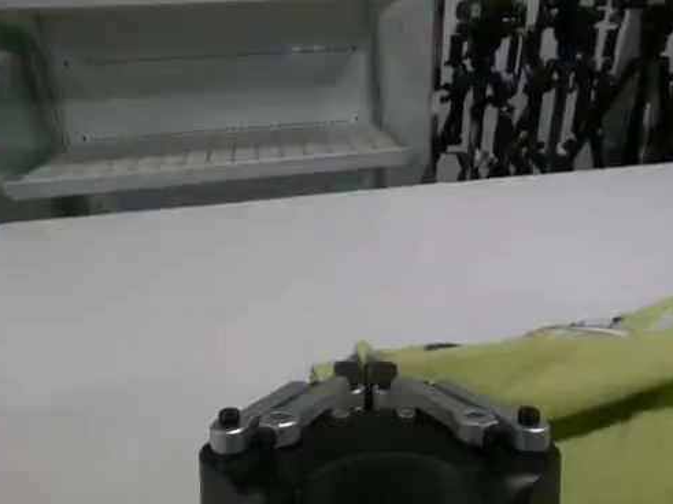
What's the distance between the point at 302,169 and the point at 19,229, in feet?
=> 2.0
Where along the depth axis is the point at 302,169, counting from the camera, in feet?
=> 3.4
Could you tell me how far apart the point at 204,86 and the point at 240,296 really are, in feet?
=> 3.5
